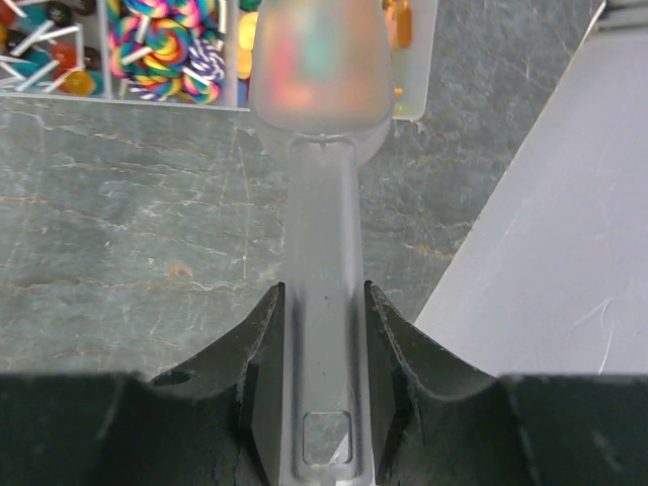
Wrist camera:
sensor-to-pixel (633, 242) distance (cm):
38.5
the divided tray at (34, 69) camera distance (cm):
25.2
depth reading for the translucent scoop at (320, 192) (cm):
14.1
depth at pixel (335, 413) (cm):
12.1
